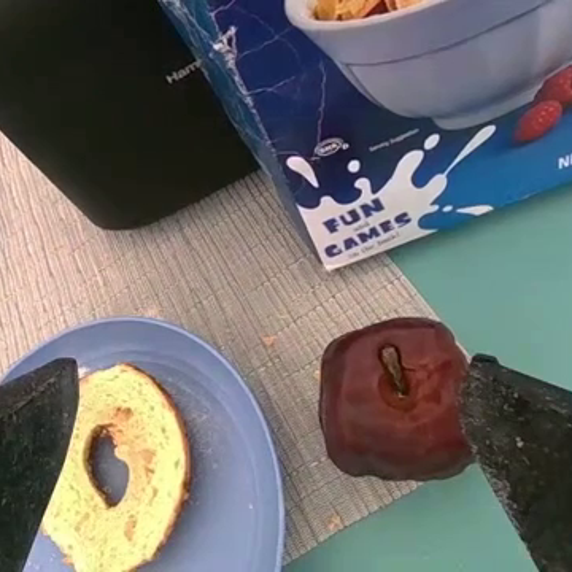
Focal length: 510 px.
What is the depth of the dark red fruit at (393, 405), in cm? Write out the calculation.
True span ≈ 5.6 cm
Opposite edges: (389, 319), (397, 481)
Span in pixels = sqrt((397 - 389)^2 + (481 - 319)^2) = 162 px
Depth = focal length * true span / span in pixels = 510 * 5.6 / 162 = 17.6 cm
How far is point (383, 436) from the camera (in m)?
0.170
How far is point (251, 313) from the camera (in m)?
0.285
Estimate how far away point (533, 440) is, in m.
0.082
